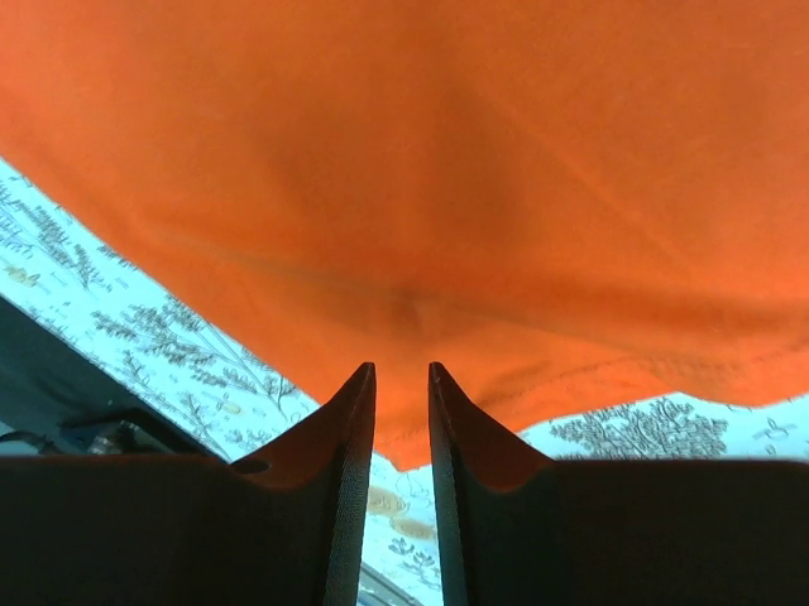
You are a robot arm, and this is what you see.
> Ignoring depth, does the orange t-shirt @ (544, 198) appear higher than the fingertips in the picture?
Yes
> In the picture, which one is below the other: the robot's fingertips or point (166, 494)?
Point (166, 494)
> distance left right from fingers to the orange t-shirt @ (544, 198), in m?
0.035 meters to the right
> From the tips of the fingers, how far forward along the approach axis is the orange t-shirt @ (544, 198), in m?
Around 0.016 meters
